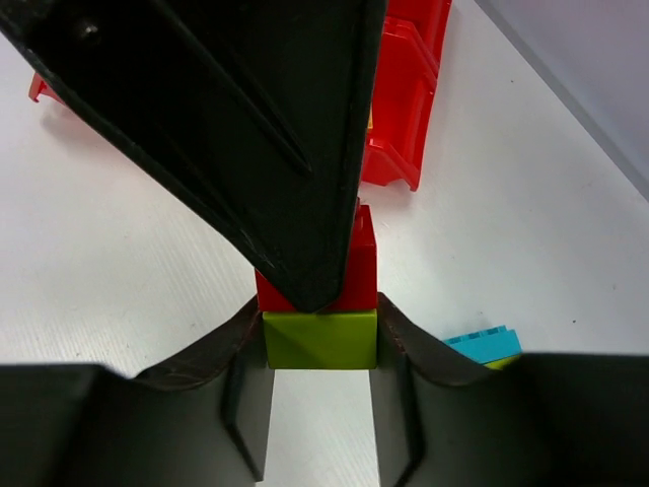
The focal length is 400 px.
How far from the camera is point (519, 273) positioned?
1.172ft

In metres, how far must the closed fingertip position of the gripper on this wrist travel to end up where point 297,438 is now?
0.20

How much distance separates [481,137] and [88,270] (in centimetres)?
38.7

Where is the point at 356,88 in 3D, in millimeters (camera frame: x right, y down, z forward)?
(6, -28, 73)

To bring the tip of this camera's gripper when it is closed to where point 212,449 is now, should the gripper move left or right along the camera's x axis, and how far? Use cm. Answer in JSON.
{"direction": "left", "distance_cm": 1.7}

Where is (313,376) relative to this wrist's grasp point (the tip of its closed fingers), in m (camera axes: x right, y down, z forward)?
(-0.006, 0.087, 0.171)

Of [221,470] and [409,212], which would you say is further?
[409,212]

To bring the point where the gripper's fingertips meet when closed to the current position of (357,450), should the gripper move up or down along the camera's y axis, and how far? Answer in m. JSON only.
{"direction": "down", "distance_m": 0.139}

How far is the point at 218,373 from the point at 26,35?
0.06 metres

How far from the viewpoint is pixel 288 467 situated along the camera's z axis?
0.979 feet

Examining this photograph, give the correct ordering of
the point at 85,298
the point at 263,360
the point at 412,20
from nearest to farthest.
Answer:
the point at 263,360 < the point at 85,298 < the point at 412,20

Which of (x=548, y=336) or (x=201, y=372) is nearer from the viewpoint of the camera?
(x=201, y=372)

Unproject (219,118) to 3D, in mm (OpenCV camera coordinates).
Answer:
(-19, -24, 76)

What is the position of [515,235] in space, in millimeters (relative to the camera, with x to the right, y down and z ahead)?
(180, -6, 369)

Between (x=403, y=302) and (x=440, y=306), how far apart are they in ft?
0.11

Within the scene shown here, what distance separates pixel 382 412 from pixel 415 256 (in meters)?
0.27

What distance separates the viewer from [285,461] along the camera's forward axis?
0.983 feet

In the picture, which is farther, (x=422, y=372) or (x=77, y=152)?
(x=77, y=152)

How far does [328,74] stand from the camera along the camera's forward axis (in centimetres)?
7.3

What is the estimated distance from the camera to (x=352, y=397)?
0.32m

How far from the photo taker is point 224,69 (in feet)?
0.23

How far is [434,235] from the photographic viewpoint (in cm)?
36.4

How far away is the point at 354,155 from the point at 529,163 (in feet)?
1.24

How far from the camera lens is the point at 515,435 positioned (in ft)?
0.12

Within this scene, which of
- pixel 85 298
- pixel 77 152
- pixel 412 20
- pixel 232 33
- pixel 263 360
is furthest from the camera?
pixel 412 20

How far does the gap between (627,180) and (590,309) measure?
14.6 centimetres

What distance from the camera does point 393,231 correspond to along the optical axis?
36.3 cm
